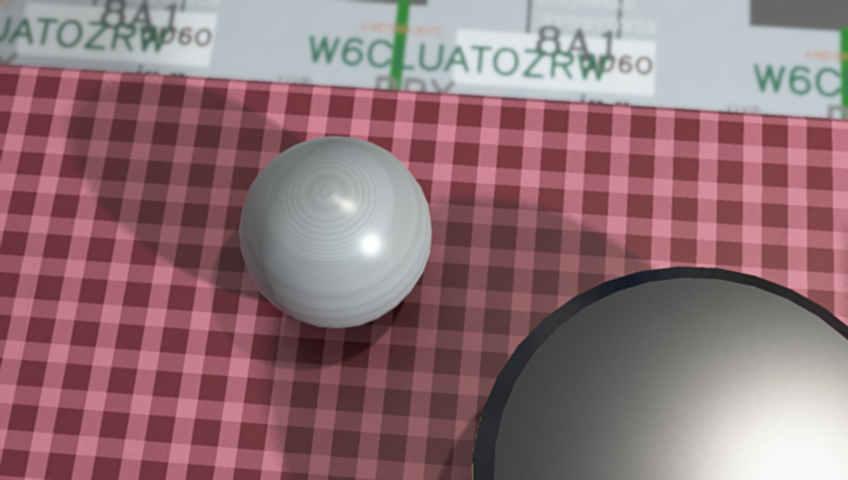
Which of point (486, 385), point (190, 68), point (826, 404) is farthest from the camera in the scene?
point (190, 68)

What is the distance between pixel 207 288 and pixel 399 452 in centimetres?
5.6

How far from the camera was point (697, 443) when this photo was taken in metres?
0.279

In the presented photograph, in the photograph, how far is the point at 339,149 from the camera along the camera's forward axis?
0.996ft

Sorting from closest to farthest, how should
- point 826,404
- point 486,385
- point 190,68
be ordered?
1. point 826,404
2. point 486,385
3. point 190,68

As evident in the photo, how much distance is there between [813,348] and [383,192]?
0.289 ft

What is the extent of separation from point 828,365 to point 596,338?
0.044 meters

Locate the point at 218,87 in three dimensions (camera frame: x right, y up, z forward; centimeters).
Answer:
(-4.8, 3.5, 35.1)

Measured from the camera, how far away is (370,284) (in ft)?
0.983

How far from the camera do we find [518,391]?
11.20 inches

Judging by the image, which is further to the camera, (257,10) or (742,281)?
(257,10)

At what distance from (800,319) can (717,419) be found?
26 mm

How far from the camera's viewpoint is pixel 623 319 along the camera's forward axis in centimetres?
28.9

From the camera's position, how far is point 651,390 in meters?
0.284

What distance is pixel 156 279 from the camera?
333mm

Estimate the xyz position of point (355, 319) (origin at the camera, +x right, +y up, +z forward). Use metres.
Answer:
(-0.014, -0.016, 0.307)

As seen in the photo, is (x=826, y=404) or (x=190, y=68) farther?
(x=190, y=68)

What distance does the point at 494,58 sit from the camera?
1.310 meters

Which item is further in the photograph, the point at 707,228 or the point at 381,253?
the point at 707,228

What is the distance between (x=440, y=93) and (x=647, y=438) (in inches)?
4.19

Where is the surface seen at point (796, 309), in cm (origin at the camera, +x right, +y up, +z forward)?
(7.1, -1.3, 28.9)

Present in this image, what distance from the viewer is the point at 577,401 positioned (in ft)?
0.930

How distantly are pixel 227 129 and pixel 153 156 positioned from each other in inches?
0.70
